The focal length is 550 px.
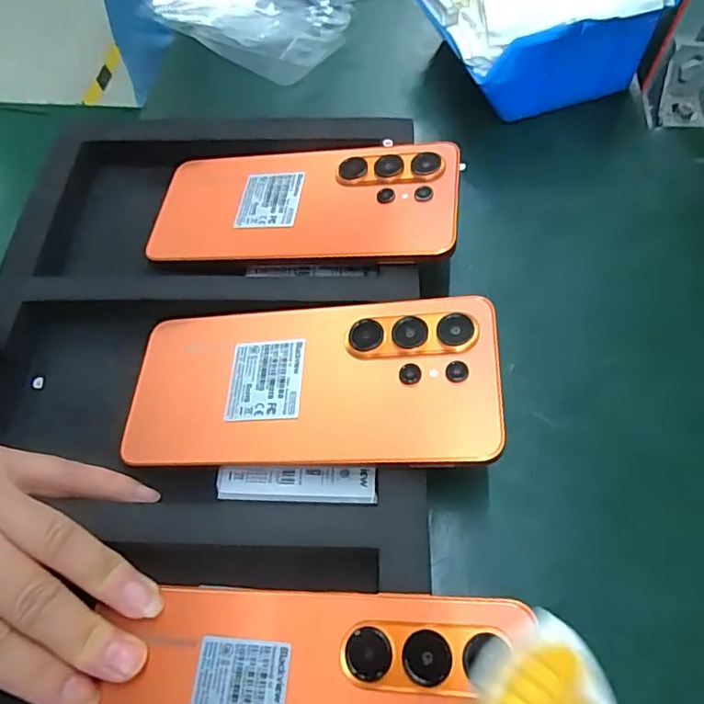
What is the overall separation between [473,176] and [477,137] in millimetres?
40

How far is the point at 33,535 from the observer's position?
0.20 m

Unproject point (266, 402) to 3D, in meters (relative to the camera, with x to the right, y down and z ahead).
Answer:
(-0.038, 0.022, 0.247)

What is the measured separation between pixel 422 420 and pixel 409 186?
0.13 m

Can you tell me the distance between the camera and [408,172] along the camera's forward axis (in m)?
0.30

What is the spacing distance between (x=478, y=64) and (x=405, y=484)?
0.847ft

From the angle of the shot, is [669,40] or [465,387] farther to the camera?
[669,40]

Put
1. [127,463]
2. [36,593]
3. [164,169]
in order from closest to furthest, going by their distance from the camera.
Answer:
[36,593] < [127,463] < [164,169]

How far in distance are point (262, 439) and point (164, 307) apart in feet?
0.31

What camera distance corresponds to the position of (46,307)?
285mm

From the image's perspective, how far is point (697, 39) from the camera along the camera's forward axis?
0.35 meters

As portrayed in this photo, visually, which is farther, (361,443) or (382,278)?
(382,278)

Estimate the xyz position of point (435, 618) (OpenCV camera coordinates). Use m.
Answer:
(0.029, 0.092, 0.191)

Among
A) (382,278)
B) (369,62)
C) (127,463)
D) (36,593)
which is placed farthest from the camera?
(369,62)

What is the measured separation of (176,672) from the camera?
202 mm

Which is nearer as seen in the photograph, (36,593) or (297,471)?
(36,593)

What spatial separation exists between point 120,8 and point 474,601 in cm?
96.4

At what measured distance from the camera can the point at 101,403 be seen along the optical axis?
272 mm

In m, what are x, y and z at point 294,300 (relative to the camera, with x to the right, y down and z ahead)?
(-0.029, -0.026, 0.275)

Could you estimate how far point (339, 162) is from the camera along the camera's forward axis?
31.0 centimetres

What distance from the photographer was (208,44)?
1.439 feet

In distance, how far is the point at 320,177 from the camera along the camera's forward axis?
308 mm

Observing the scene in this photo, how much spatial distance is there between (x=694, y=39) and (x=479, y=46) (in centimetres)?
13.9
